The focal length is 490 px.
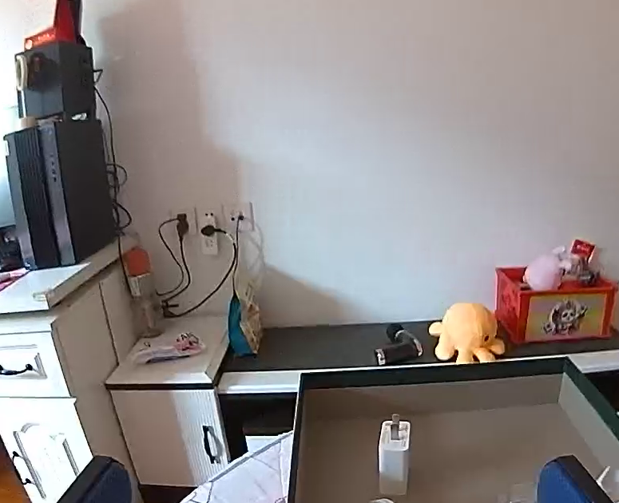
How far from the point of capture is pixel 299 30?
1323 mm

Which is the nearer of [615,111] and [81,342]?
[81,342]

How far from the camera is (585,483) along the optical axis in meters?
0.081

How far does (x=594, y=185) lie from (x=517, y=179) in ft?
0.916

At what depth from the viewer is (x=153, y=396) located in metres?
1.161

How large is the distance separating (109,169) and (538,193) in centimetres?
131.4

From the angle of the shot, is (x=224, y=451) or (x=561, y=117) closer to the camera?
(x=224, y=451)

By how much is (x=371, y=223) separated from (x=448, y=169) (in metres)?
0.280

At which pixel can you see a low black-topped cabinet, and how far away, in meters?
(343, 343), 1.367 meters

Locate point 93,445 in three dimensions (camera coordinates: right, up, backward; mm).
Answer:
(-539, -461, -1060)

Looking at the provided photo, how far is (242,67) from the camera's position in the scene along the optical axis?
135.1 cm

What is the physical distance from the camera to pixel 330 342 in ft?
4.547

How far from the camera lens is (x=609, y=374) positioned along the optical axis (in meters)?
1.103

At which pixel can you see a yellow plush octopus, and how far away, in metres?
(466, 334), 1.190 metres

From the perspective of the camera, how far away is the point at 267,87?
1364 millimetres

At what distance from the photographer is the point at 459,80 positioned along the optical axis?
1.334 meters

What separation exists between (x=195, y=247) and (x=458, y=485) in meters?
1.204

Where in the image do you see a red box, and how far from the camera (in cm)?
(556, 303), 124.5 cm

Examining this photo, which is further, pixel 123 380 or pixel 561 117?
pixel 561 117

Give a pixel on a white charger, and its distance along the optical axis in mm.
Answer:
[392, 456], 350 mm

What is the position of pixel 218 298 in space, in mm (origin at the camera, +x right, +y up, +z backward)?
(-278, -139, -1478)
